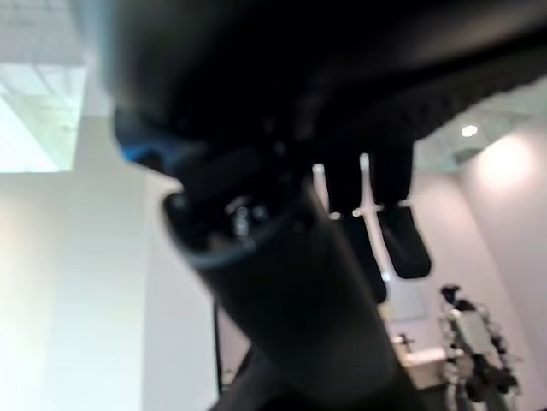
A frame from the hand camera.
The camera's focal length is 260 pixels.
3D dist the point at [329, 348] to the point at [329, 319]: 0.4 inches
depth of the point at [337, 294]: 2.7 inches
viewer distance to the point at [329, 319]: 2.8 inches
